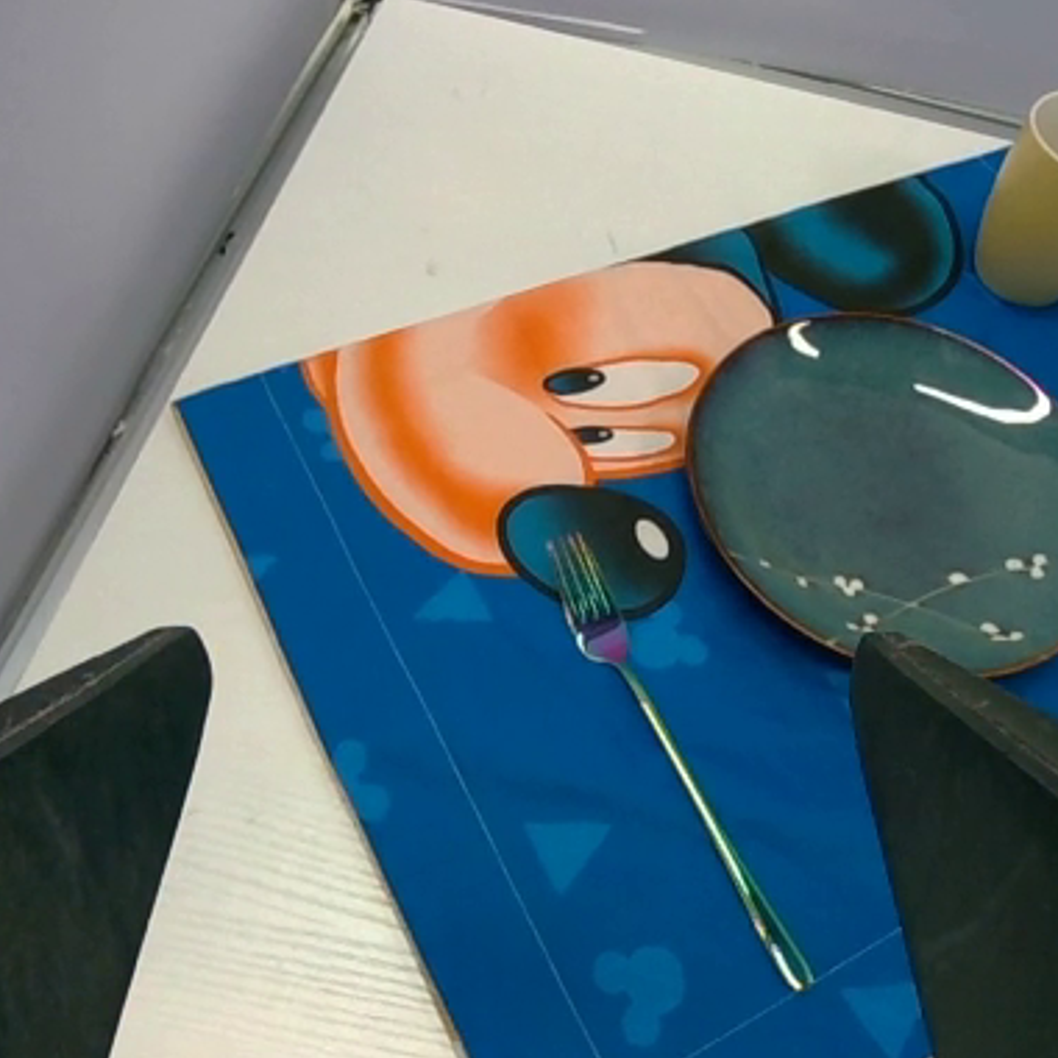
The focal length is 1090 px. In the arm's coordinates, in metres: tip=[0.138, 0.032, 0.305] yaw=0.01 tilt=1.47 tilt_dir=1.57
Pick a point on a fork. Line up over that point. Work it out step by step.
Fork: at (602, 638)
Where the gripper would land: (463, 1016)
Error right in the picture ~ 0.053 m
Error up in the picture ~ 0.157 m
Picture right, in the arm's axes = (cos(yaw), sin(yaw)) = (cos(0.01), sin(0.01)) = (1.000, 0.010)
Picture up, in the arm's axes = (-sin(yaw), cos(yaw)) = (-0.010, 1.000)
Move = error right * picture right + error up * picture up = 0.053 * (1.000, 0.010) + 0.157 * (-0.010, 1.000) = (0.051, 0.158) m
New position = tip + move = (0.138, 0.032) + (0.051, 0.158) = (0.189, 0.190) m
Length of the move = sqrt(0.051**2 + 0.158**2) = 0.166 m
Lined up already (within 0.02 m)? 0.166 >= 0.02, so no
